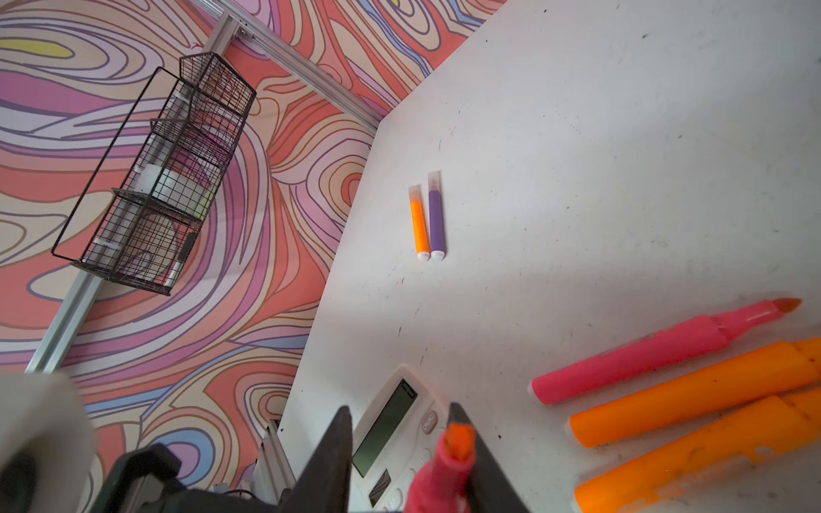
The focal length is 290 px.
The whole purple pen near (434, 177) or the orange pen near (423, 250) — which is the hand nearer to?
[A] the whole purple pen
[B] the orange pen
B
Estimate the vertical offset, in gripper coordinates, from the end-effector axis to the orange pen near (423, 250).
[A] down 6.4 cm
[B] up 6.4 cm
A
